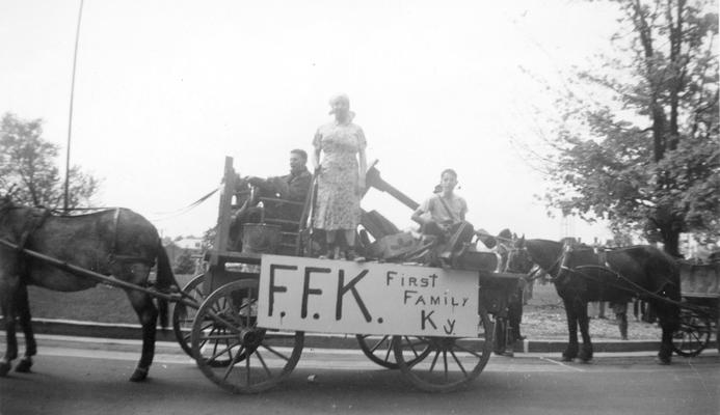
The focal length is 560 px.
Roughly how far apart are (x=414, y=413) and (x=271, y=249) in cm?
201

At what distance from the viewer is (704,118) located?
10273 millimetres

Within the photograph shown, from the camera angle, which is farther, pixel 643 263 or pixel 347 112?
pixel 643 263

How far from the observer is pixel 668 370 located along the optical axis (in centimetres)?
775

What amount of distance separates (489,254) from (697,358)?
5.94m

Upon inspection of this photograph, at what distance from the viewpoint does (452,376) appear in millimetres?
6527

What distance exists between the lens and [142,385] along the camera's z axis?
5.28 metres

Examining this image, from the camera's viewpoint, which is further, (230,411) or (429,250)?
(429,250)

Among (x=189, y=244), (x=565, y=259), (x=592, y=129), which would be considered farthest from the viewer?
(x=189, y=244)

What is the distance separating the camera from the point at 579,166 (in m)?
11.4

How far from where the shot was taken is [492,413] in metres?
4.90

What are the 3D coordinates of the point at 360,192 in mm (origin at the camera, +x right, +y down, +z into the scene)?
(0, -164, 6047)

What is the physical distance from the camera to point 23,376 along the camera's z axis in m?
5.36

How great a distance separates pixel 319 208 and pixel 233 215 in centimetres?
101

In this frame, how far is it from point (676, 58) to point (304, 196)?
8.41 meters

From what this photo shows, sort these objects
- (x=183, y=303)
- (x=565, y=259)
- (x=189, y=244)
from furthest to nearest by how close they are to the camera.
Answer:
(x=189, y=244) → (x=565, y=259) → (x=183, y=303)

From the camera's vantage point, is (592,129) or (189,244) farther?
(189,244)

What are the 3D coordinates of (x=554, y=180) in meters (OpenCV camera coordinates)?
(4.19, -0.59, 11.99)

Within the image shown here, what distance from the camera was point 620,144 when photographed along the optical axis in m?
11.2

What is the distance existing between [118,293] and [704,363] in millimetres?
12506

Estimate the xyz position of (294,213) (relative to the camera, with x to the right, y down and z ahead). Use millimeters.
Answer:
(-700, 61, 5941)

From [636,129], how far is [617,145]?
57 centimetres

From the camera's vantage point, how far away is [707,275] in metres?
9.54
